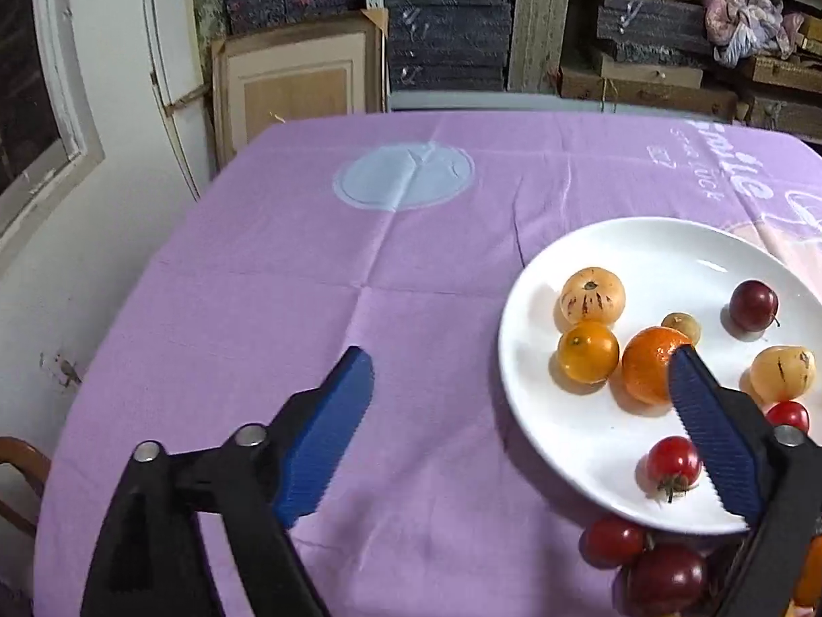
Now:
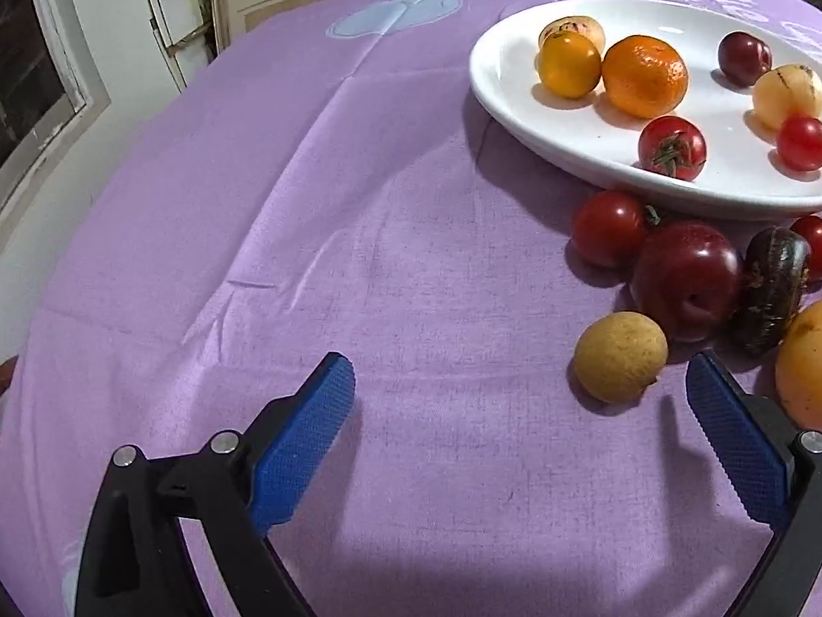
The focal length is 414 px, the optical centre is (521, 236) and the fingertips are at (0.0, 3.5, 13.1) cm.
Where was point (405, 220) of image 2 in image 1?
[450, 509]
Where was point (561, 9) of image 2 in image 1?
[581, 246]
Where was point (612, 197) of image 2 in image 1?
[619, 524]
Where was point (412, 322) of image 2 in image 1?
[465, 593]
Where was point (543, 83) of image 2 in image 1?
[564, 369]
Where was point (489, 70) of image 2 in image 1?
[516, 347]
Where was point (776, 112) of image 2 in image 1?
[769, 394]
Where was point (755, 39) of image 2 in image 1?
[766, 289]
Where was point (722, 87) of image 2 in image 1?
[727, 333]
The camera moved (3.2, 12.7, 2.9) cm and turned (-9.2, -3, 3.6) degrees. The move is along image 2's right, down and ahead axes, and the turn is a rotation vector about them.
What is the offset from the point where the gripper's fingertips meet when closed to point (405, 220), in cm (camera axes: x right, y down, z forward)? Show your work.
Same point in image 1: (450, 509)
Lens distortion: too large to triangulate
Depth ≈ 18.8 cm
Right of the camera = (x − centre x) × depth ÷ focal length = (405 − 521) × 18.8 ÷ 414 = -5.3 cm
Down from the camera = (y − centre y) × depth ÷ focal length = (220 − 236) × 18.8 ÷ 414 = -0.7 cm
From the fingertips = (right, down, depth) − fingertips = (-5.3, -0.7, 18.8) − (0.0, 3.5, 13.1) = (-5.3, -4.2, 5.7) cm
Is that point where the fingertips would close? no
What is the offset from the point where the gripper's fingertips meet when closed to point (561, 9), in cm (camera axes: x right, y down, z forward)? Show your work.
Same point in image 1: (581, 246)
Lens distortion: too large to triangulate
Depth ≈ 28.7 cm
Right of the camera ≈ 3.1 cm
Down from the camera ≈ -17.7 cm
From the fingertips = (right, down, depth) − fingertips = (3.1, -17.7, 28.7) − (0.0, 3.5, 13.1) = (3.1, -21.2, 15.6) cm
Is that point where the fingertips would close? no
